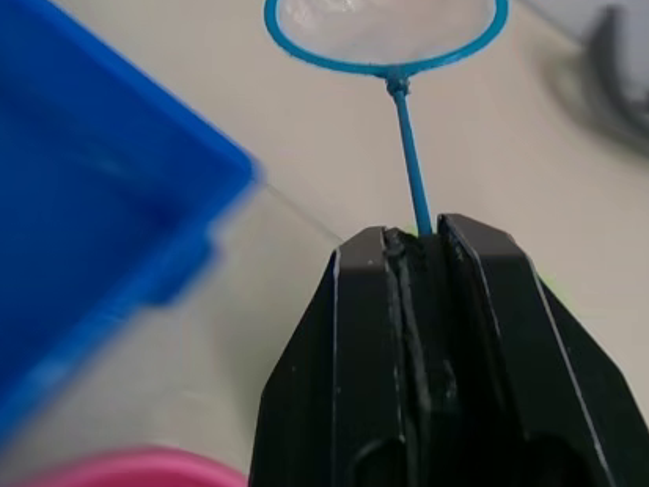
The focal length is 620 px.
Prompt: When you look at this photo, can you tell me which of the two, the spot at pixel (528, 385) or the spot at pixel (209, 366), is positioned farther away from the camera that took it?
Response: the spot at pixel (209, 366)

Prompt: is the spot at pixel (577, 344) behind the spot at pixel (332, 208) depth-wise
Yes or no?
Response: no

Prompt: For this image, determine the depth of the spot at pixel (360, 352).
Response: approx. 63 millimeters

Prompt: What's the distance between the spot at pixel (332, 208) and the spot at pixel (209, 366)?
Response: approx. 116 millimeters

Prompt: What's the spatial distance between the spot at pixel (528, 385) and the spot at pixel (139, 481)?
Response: approx. 172 millimeters

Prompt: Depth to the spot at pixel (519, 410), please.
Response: approx. 58 millimeters

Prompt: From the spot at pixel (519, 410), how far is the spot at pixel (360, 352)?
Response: approx. 16 millimeters

